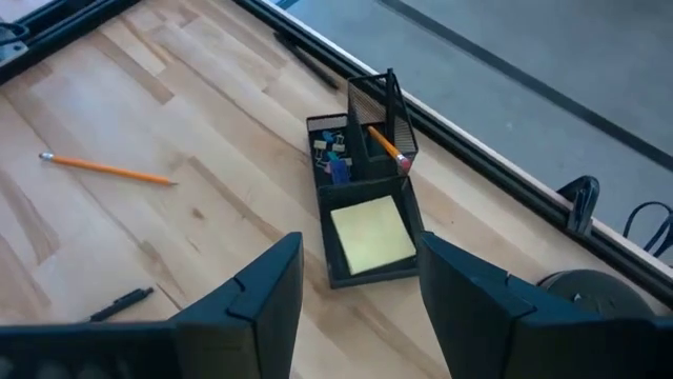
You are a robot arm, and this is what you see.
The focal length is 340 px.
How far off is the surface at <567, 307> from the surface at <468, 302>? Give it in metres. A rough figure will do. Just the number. 0.02
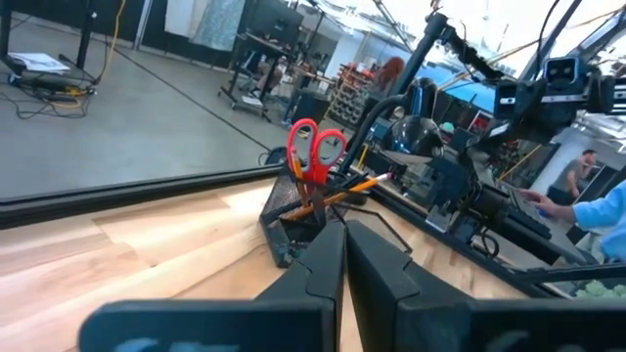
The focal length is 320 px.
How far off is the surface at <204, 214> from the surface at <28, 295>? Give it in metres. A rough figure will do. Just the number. 0.21
